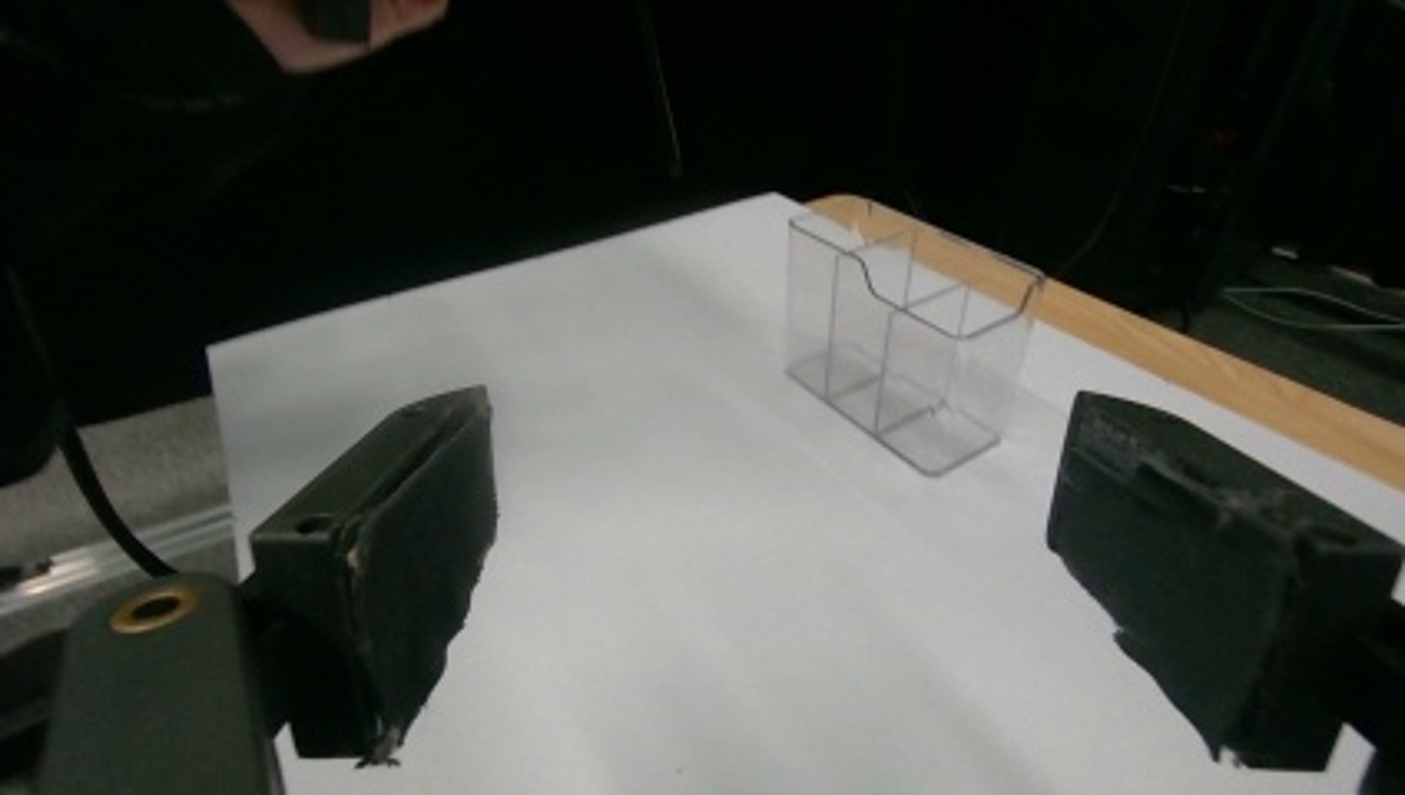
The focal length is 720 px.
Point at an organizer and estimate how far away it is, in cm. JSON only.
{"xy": [909, 322], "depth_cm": 34.7}
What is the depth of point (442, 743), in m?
0.270
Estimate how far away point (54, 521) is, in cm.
127.0
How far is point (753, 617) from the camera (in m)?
0.310
